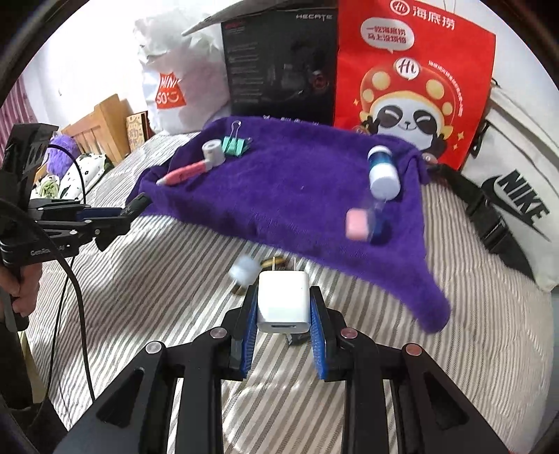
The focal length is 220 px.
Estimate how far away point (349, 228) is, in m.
0.194
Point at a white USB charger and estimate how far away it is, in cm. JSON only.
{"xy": [282, 301], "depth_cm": 10.3}
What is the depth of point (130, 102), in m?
0.585
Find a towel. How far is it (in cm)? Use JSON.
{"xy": [287, 189], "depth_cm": 25.2}
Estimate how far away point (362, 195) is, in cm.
24.1
